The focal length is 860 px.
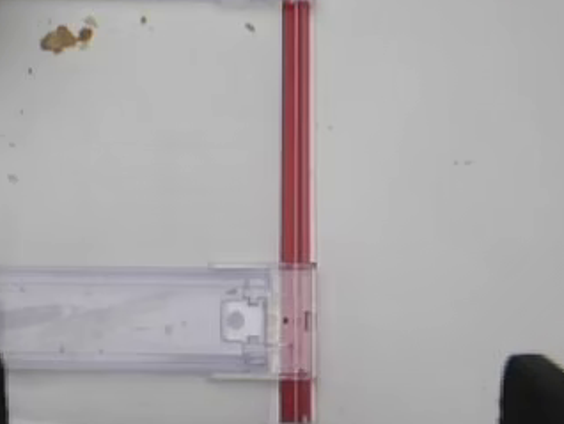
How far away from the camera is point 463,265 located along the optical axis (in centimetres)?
29.9

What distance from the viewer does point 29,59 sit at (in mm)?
309

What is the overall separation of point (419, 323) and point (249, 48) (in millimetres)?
114

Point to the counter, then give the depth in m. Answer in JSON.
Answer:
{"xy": [534, 102], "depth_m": 0.311}

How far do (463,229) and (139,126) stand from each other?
0.12 meters

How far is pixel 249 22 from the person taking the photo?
31.4 centimetres

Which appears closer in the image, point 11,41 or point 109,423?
point 109,423

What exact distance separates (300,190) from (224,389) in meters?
0.07

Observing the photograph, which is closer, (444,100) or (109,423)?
(109,423)

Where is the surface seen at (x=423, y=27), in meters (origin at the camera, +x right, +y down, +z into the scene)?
(0.051, -0.067, 0.315)

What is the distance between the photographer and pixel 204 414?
0.29 metres

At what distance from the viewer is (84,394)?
0.29 meters

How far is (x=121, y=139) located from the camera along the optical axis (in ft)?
1.00

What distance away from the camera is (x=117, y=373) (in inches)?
11.36

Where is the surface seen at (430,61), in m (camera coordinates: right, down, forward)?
(0.053, -0.055, 0.313)

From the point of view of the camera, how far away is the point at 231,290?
29.4cm

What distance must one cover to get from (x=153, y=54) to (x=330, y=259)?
0.10 meters

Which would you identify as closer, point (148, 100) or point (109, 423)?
point (109, 423)
